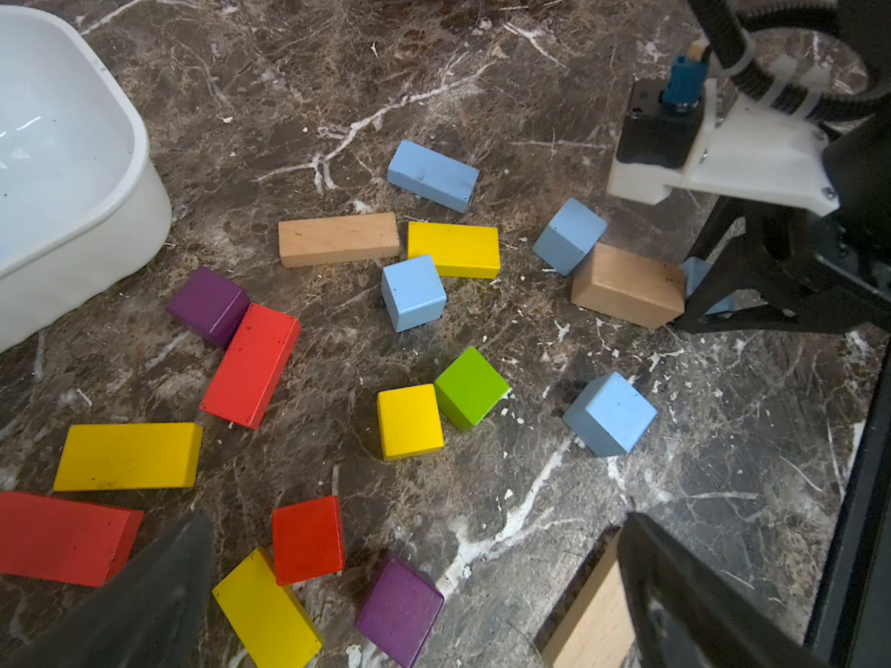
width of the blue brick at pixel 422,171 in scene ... 3 centimetres
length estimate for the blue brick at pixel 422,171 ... 6 centimetres
